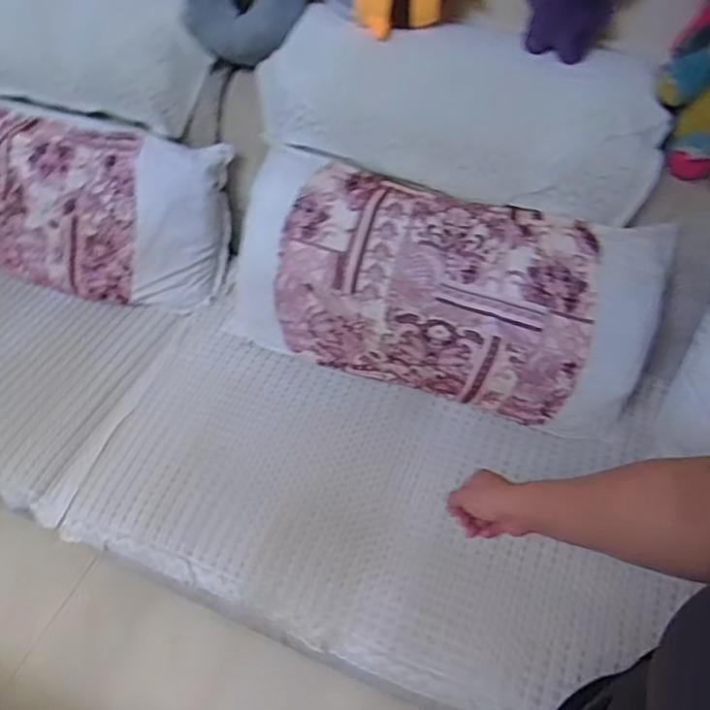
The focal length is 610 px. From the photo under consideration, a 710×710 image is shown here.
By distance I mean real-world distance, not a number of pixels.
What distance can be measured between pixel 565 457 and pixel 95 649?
3.168 ft

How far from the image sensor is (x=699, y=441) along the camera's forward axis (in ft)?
3.373

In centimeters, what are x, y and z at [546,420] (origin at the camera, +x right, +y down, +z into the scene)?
(33.5, 11.5, 106.5)

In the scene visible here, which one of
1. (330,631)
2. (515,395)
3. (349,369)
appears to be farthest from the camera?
(349,369)

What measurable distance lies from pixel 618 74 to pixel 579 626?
0.866 m

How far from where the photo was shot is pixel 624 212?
3.308 ft

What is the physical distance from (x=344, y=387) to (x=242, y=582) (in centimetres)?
40.9

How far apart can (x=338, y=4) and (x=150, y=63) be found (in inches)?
15.03

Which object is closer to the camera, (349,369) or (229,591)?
(229,591)

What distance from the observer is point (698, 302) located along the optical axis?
1083 mm

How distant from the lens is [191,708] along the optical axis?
1166 millimetres

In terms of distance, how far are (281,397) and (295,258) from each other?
0.274 metres

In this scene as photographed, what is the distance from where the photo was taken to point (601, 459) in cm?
110.4

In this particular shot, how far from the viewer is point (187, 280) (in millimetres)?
1301

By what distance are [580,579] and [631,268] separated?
20.30 inches

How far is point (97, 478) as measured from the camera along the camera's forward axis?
109.5cm

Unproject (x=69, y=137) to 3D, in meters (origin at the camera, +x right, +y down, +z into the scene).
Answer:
(-0.581, -0.443, 1.238)

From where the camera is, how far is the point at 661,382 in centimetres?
119.4

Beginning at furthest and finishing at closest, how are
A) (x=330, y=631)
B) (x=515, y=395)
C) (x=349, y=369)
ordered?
(x=349, y=369), (x=515, y=395), (x=330, y=631)

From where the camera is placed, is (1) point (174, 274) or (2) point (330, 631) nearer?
(2) point (330, 631)

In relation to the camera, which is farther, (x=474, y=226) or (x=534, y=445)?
(x=534, y=445)

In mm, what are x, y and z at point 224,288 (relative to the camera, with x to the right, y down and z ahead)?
(-292, -149, 1361)

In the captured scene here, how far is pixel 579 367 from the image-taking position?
3.299 ft
